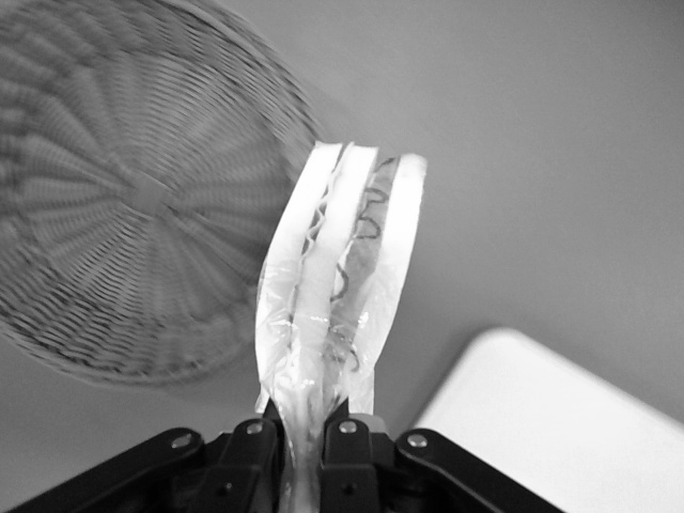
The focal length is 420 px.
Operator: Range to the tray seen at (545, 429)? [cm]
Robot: 38.4
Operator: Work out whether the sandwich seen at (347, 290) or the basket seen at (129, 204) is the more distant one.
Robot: basket
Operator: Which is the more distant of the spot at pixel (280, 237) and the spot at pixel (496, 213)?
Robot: spot at pixel (496, 213)
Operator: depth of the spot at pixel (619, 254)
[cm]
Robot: 35.4
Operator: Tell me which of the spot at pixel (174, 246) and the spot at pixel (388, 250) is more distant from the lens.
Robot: spot at pixel (174, 246)
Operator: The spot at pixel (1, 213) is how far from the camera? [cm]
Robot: 32.4
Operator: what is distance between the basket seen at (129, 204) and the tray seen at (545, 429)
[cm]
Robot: 41.7
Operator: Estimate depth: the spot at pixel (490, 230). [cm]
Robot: 34.9
